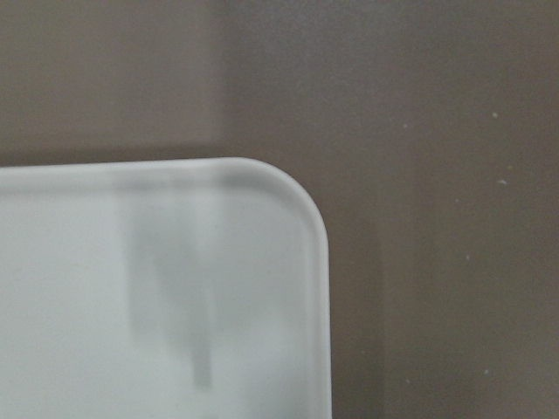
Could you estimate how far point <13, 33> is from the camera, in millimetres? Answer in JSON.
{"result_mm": 167}

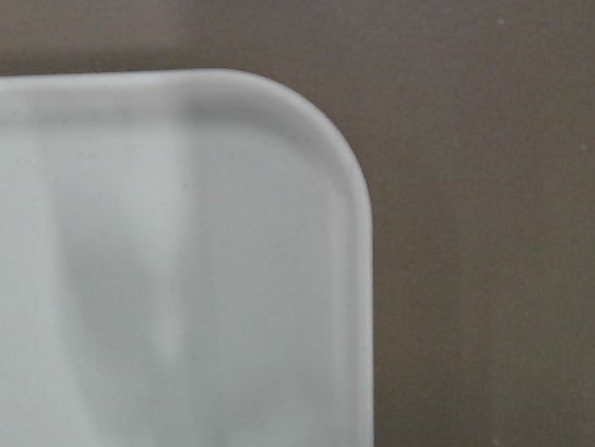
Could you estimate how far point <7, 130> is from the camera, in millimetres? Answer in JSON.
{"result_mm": 150}

